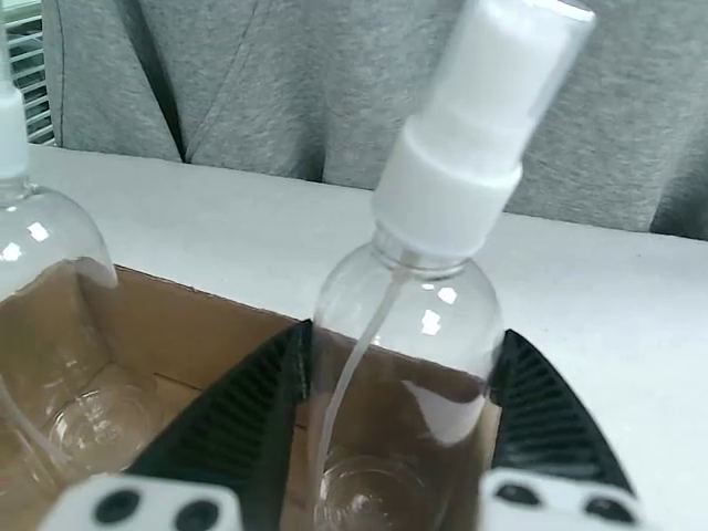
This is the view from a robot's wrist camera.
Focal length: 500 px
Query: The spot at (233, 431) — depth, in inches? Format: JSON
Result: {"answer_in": 3.7}
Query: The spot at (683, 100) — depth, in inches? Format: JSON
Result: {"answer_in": 11.6}
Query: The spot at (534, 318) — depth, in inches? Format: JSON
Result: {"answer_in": 10.5}
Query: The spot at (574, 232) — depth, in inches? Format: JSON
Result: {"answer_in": 12.9}
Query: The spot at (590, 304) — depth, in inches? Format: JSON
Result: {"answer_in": 10.9}
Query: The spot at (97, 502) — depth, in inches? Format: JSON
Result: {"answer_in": 2.8}
